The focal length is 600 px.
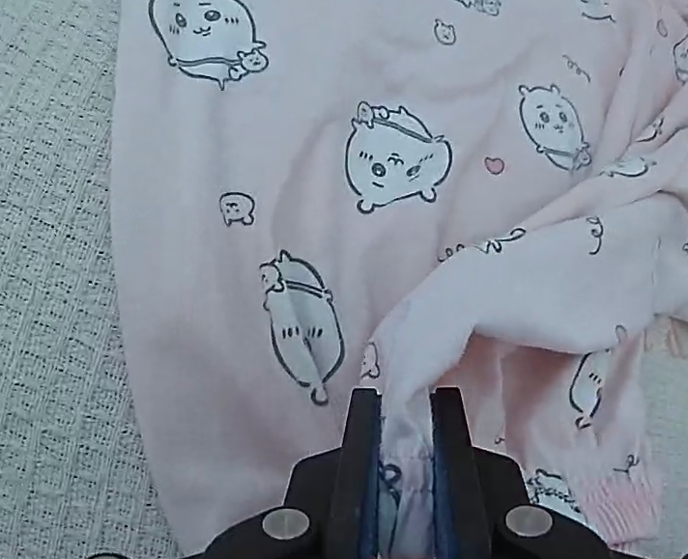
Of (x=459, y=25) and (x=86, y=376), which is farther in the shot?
(x=459, y=25)

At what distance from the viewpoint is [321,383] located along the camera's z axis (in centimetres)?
16.3

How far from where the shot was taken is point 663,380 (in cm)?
23.6

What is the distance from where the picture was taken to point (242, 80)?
6.86 inches

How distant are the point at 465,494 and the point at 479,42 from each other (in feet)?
0.642

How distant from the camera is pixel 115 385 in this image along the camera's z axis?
14.2 cm

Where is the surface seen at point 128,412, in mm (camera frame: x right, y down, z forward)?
(-55, 33, 142)

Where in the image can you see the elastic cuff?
[607, 497]

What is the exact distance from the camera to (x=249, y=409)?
0.152 m

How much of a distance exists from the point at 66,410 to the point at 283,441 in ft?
0.187

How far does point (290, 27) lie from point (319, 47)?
0.040ft

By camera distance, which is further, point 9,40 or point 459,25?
point 459,25

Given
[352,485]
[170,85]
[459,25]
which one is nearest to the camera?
[352,485]

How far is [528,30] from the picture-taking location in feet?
0.806

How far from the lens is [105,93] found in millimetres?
155

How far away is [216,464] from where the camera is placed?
0.146 metres

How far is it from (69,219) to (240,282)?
0.161 feet

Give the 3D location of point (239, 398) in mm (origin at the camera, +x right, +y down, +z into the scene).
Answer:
(-27, 30, 151)
